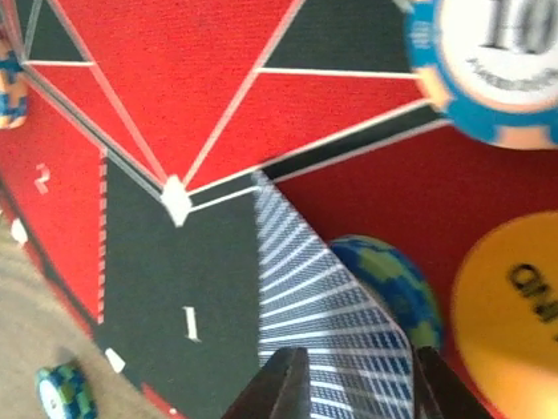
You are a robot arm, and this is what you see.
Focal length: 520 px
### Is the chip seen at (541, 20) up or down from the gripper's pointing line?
up

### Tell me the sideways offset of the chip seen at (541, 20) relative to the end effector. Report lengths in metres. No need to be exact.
right 0.03 metres

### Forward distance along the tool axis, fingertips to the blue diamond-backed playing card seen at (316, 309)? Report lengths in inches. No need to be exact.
about 1 inch

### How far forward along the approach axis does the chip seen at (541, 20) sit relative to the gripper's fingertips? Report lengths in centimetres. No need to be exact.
about 1 centimetre

